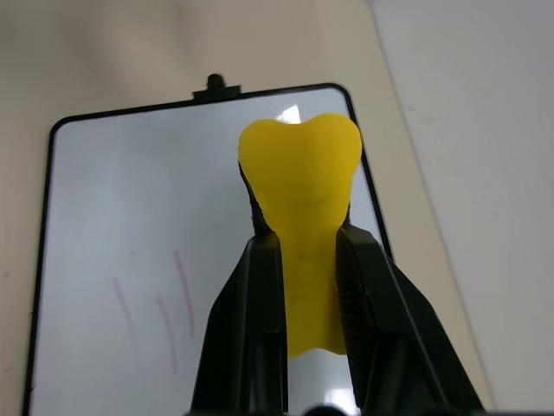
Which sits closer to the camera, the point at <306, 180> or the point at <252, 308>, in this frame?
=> The point at <252, 308>
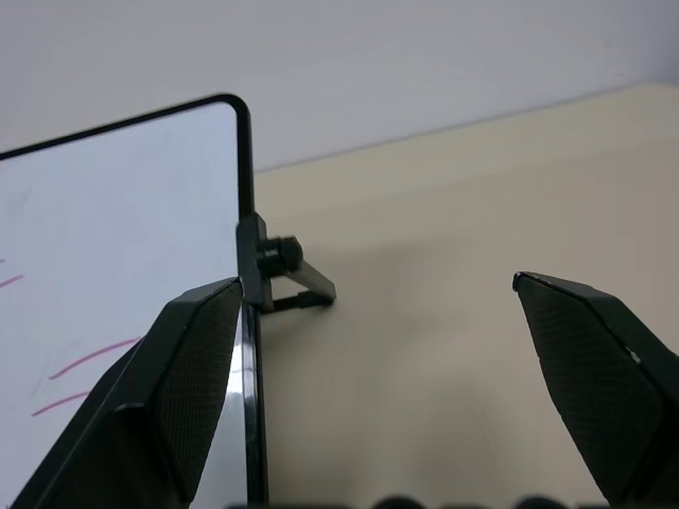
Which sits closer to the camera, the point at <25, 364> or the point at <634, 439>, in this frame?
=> The point at <634, 439>
